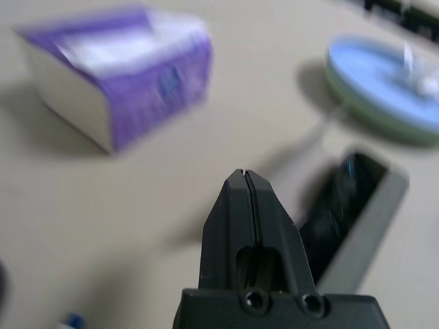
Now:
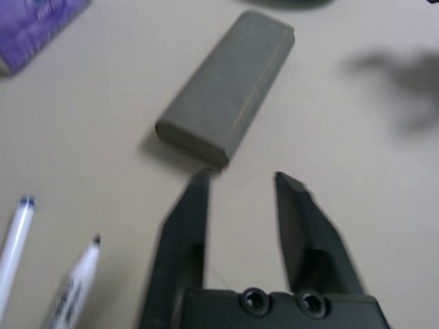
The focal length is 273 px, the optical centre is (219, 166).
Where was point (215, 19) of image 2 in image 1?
[319, 140]
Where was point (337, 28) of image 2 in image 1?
out of view
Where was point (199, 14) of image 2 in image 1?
[303, 131]
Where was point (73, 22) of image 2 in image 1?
[182, 115]
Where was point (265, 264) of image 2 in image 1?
out of view
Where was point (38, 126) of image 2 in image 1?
[117, 214]
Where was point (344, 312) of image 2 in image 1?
on the gripper
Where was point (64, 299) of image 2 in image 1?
out of view
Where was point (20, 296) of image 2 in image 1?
out of view
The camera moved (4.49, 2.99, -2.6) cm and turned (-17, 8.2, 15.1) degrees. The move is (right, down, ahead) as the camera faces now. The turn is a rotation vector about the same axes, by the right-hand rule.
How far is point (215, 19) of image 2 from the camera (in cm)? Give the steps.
In image 1: (319, 140)
Lens distortion: small
With the camera's turn undone = (319, 140) rotated by (17, -8.2, -15.1) degrees = (262, 35)
Disparity in x = 262 - 215 = 47 px
Pixels from centre = 262 - 219 = 43 px
Depth = (focal length * move right - pixels from centre * move ahead) / disparity = (273 * 4.49 - 43 * (-2.6)) / 47 = (1225.77 - (-111.8)) / 47 = 1337.57 / 47 = 28.5 cm
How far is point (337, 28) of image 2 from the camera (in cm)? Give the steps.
In image 1: out of view, so can't triangulate
Estimated depth ~ 30.4 cm
